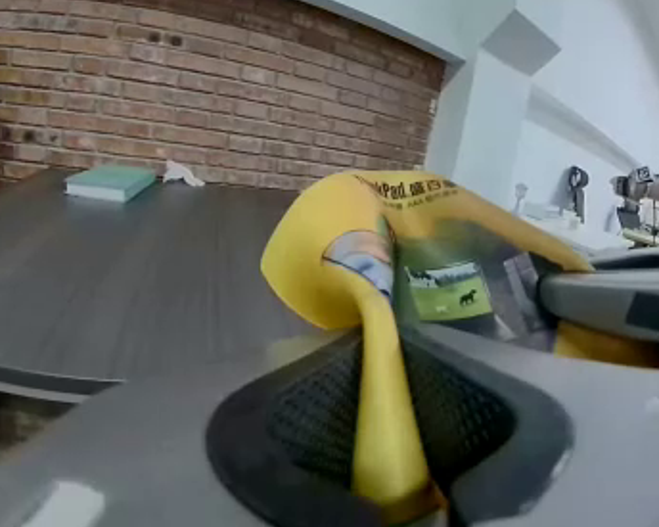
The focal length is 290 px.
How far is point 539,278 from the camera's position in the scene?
0.14 metres

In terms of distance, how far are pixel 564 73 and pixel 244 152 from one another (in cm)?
188.9

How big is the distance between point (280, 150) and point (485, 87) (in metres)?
0.89

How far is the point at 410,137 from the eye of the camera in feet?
3.71

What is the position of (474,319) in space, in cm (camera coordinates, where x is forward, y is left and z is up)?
(15.0, -7.8, -3.4)

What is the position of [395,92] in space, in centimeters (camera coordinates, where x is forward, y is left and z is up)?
(101.4, -25.5, 68.9)

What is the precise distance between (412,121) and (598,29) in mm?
1953

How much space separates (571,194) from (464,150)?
1.57 m

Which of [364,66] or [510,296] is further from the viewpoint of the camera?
[364,66]

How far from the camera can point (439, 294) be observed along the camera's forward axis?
0.16 meters

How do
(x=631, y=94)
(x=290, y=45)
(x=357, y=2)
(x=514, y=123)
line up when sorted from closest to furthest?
(x=357, y=2), (x=290, y=45), (x=514, y=123), (x=631, y=94)

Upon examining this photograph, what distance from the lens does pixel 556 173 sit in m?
1.69

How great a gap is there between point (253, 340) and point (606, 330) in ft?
1.10

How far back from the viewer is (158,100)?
771mm

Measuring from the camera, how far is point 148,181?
0.79m

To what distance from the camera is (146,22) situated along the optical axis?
2.094 ft

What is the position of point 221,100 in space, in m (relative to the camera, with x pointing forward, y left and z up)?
(0.835, 0.373, 0.506)

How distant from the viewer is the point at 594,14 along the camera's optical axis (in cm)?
103.0

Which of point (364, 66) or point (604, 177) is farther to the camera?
point (604, 177)

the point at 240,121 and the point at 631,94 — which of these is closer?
the point at 240,121

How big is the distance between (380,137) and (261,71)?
1.731 ft

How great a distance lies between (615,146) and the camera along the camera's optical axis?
1792 mm

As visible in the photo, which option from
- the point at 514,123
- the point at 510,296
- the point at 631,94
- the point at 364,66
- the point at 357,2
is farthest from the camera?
the point at 631,94
